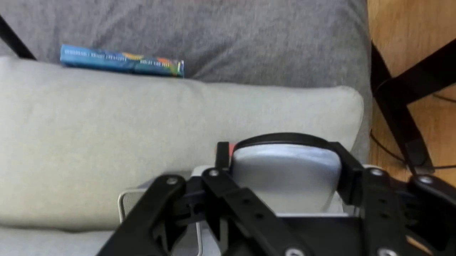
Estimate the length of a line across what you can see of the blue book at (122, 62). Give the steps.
Actual size ≈ 25.8 cm
Endpoints: (60, 54), (184, 71)
Apparent size = √((184 − 60)² + (71 − 54)²) = 125 px
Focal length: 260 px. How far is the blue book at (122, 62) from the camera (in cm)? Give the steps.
Distance from the camera = focal length × actual size ÷ apparent size = 260 × 25.8 ÷ 125 = 53.7 cm
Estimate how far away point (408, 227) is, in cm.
11.5
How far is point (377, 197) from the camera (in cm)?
9.7
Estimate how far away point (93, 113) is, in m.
0.45
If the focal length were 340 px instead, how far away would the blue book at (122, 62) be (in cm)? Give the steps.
Distance from the camera = focal length × actual size ÷ apparent size = 340 × 25.8 ÷ 125 = 70.2 cm
